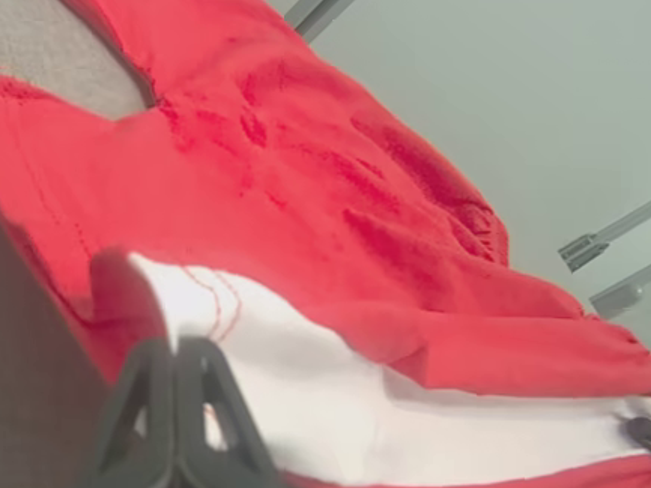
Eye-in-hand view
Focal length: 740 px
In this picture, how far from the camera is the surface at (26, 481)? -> 6.3 in.
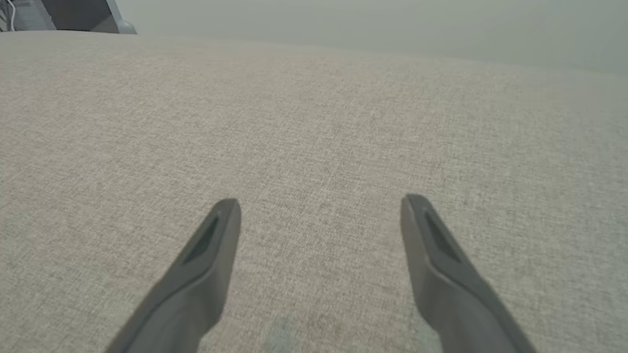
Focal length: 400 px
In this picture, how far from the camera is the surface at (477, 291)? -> 3.0 in.
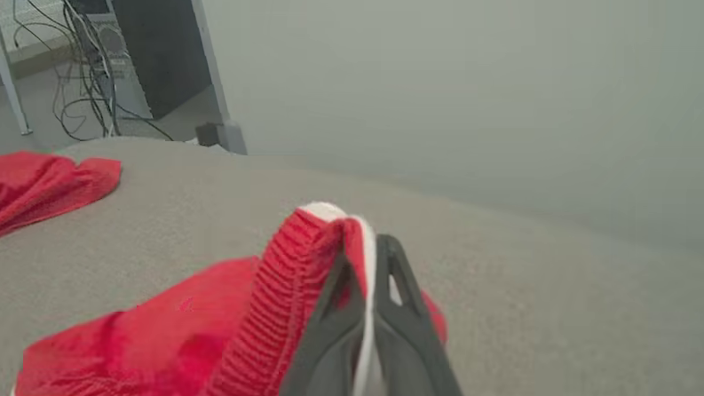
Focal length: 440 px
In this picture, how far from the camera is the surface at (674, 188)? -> 21.1 in.
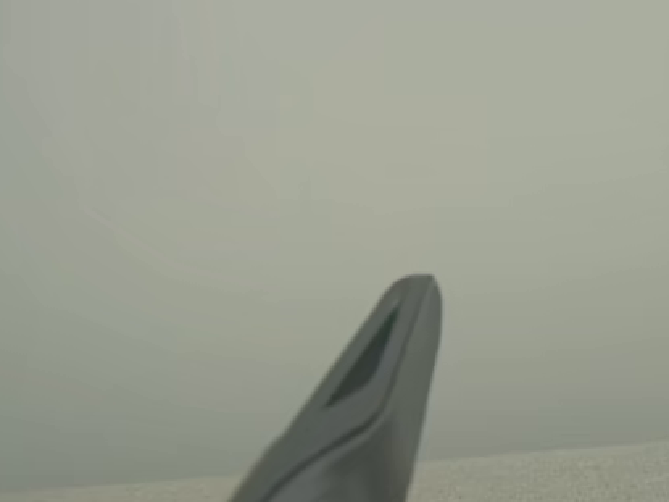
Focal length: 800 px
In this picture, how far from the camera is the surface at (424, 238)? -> 29.0 in.
